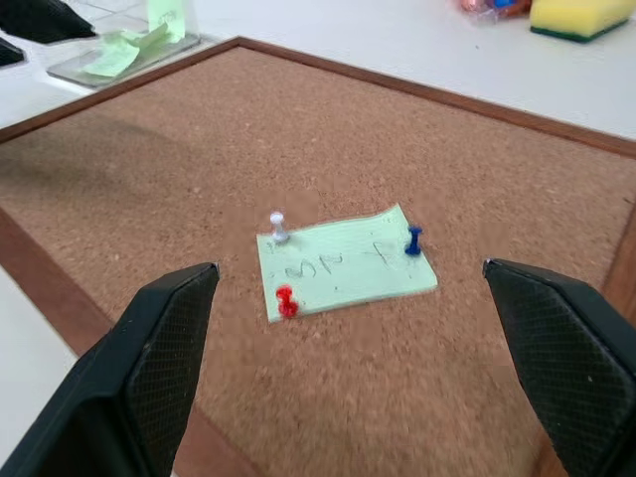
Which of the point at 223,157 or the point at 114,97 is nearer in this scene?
the point at 223,157

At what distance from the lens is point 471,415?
128 millimetres

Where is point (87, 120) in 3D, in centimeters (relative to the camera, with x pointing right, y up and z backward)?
(-17.0, 9.0, -29.2)

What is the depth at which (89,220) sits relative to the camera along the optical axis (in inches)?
8.22

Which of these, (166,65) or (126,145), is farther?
(166,65)

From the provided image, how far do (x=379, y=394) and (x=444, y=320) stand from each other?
4.2 cm

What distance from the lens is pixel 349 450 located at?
0.12m

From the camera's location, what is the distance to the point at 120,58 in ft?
1.29

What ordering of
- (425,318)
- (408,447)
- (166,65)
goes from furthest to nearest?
(166,65), (425,318), (408,447)

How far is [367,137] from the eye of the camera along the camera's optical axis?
0.26m

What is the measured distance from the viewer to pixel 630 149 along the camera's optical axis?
0.23m

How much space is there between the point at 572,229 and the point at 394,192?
0.09 m

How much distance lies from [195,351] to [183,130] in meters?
0.22

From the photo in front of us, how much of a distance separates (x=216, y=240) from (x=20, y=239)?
105mm

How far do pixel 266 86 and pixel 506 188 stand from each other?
202mm

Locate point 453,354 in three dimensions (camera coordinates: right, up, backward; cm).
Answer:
(5.3, -4.3, -14.5)

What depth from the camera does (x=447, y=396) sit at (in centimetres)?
13.3

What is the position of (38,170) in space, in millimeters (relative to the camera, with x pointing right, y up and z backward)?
(-175, 44, -247)

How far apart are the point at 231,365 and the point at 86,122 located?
0.24 m

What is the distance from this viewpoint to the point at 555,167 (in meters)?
0.23

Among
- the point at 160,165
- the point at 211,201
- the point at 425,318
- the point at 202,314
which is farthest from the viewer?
the point at 160,165

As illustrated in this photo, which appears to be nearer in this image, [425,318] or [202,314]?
[202,314]

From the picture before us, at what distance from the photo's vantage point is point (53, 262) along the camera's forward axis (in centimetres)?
18.7
